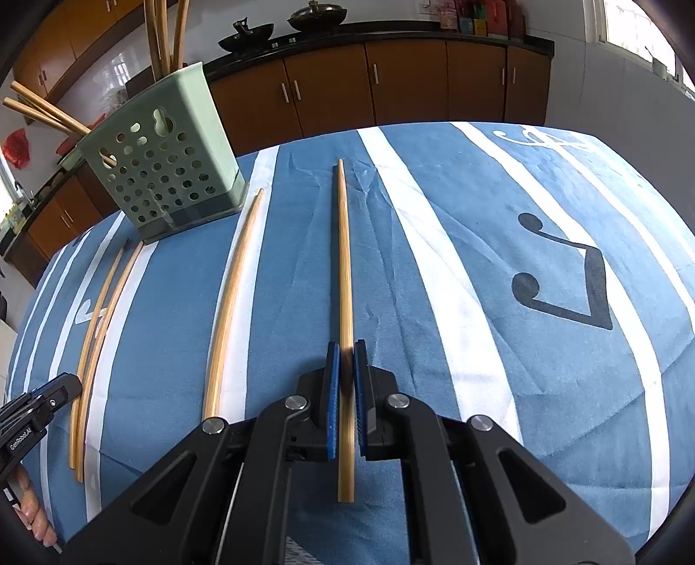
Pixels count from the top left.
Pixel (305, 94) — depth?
103 cm
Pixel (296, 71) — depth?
93 cm
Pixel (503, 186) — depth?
20 cm
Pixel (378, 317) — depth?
14 cm
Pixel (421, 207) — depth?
19 cm
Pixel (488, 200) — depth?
19 cm
